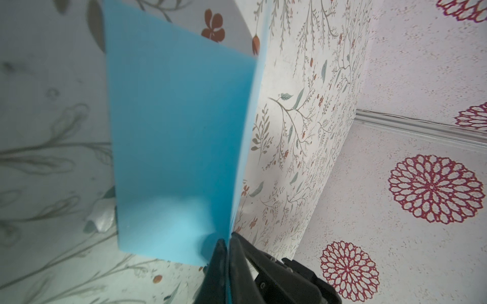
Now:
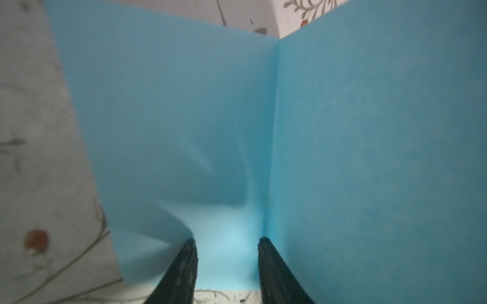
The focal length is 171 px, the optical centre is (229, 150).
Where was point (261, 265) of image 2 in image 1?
on the gripper
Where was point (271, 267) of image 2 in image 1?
on the gripper
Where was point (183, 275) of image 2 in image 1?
on the gripper
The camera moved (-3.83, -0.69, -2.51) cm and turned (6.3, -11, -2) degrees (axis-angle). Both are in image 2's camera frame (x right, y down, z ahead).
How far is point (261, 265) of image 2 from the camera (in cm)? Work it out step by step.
Match in image 1: it moves with the camera, so can't triangulate
Depth ≈ 8.6 cm
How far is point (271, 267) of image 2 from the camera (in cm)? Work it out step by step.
Match in image 1: it moves with the camera, so can't triangulate
Depth ≈ 7.0 cm
